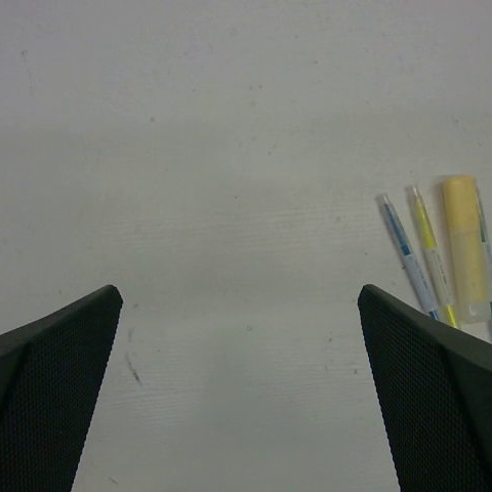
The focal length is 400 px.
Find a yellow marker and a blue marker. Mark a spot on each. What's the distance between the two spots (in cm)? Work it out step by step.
Yellow marker: pixel (460, 195), depth ≈ 31.4 cm
Blue marker: pixel (419, 282), depth ≈ 32.3 cm
Offset in the image plane ≈ 7.5 cm
Depth offset = 32.3 - 31.4 = 0.9 cm
Total distance = √(offset in the image plane² + depth offset²) = √(7.5² + 0.9²) = 7.6 cm
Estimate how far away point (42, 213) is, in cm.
32.2
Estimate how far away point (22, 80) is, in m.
0.331
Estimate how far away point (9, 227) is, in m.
0.320
